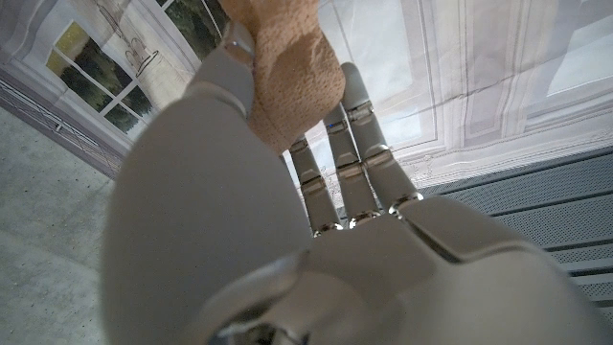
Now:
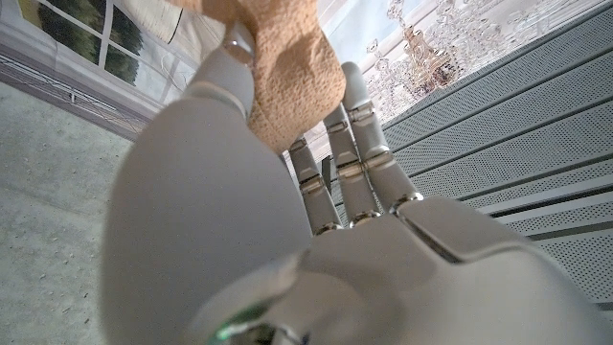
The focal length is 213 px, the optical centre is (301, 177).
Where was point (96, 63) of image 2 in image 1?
[98, 111]
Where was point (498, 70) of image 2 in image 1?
hidden
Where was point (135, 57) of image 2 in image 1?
[138, 116]
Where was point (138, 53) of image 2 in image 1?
[141, 115]
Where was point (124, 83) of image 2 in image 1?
[116, 129]
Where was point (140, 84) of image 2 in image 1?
[131, 134]
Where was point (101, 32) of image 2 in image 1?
[115, 95]
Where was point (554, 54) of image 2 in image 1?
hidden
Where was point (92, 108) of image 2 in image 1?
[74, 139]
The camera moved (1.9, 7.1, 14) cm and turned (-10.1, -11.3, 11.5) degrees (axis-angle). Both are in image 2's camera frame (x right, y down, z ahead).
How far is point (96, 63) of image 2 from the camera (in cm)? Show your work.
Same point in image 1: (98, 111)
Lens distortion: small, but non-square pixels can throw off triangulation
Depth by eye ≈ 47.7 cm
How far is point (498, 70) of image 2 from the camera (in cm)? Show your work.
Same point in image 1: hidden, so can't triangulate
Depth by eye ≈ 107.3 cm
